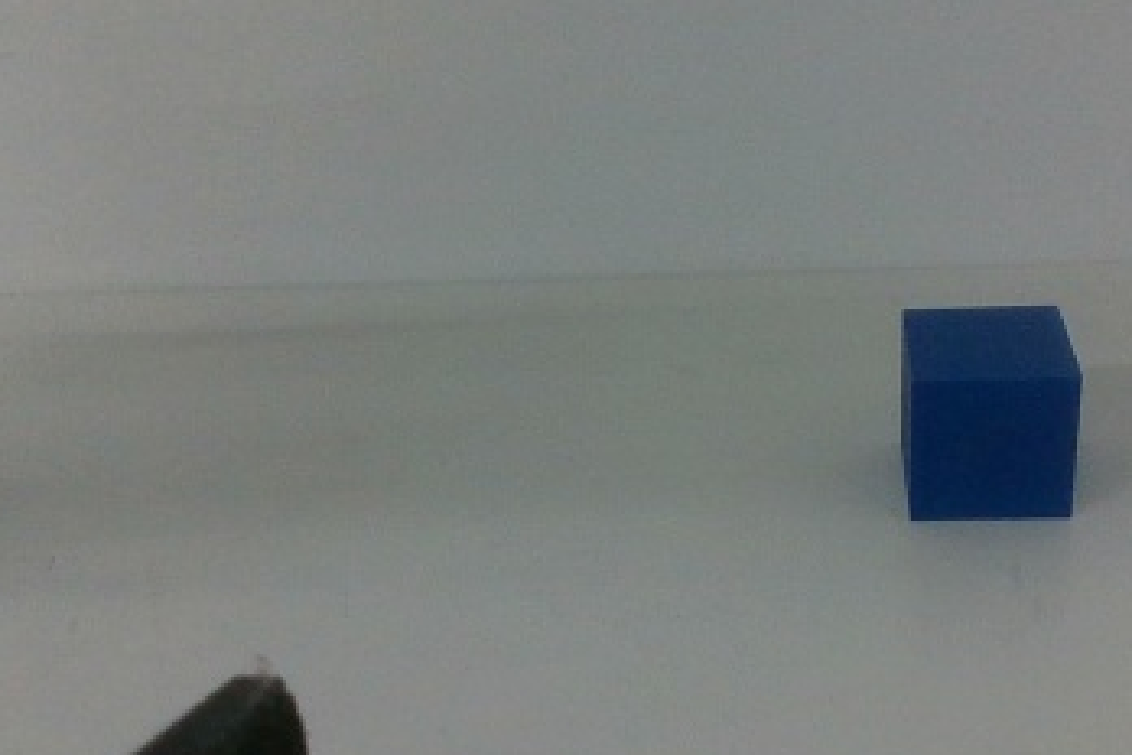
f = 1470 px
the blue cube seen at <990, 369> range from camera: 43.4 cm
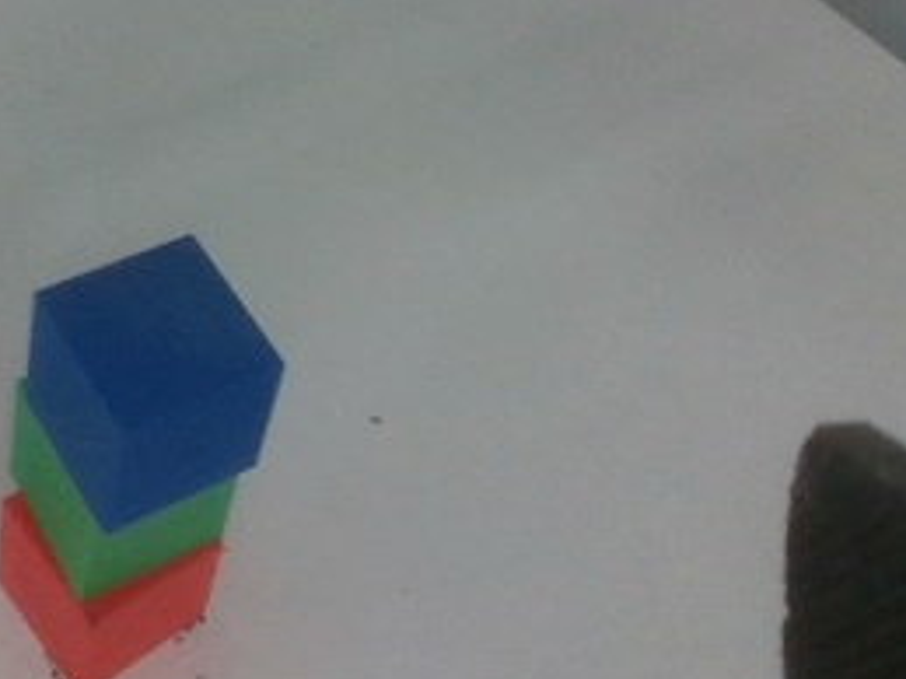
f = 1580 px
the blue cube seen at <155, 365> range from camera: 40.9 cm
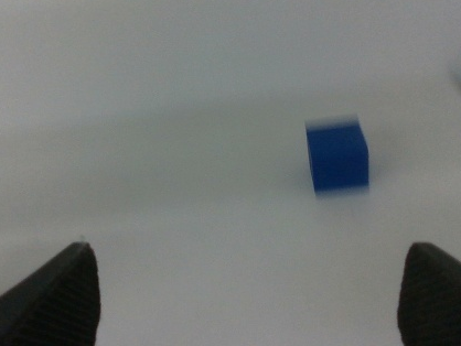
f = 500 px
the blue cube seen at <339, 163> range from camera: 44.3 cm
